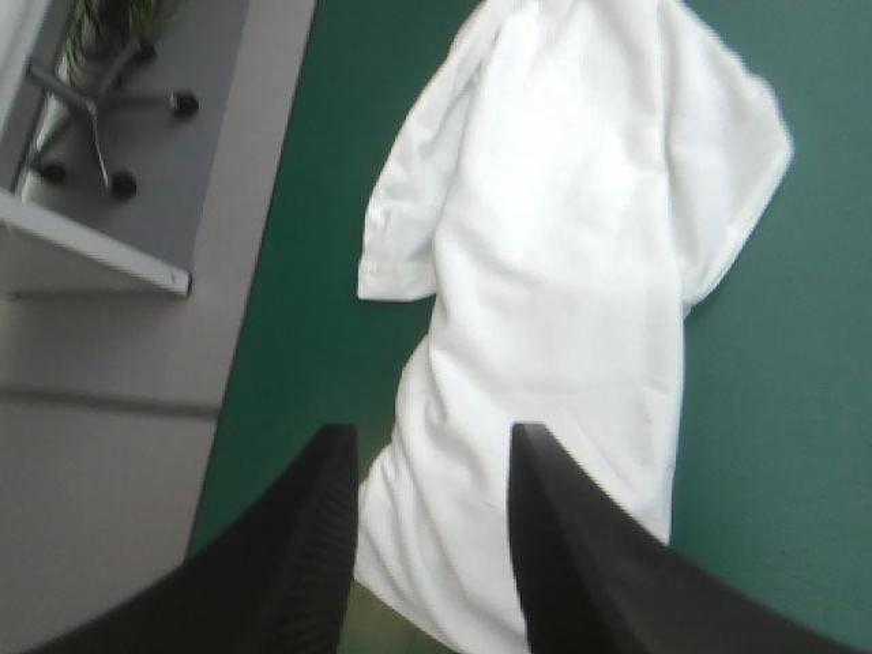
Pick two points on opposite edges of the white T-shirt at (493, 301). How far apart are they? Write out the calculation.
True size ≈ 21.1 cm
Edges: (361, 259), (683, 363)
Size in the image = √((683 − 361)² + (363 − 259)²) = 338 px
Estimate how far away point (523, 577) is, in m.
0.105
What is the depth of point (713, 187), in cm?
39.0
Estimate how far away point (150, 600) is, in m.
0.067
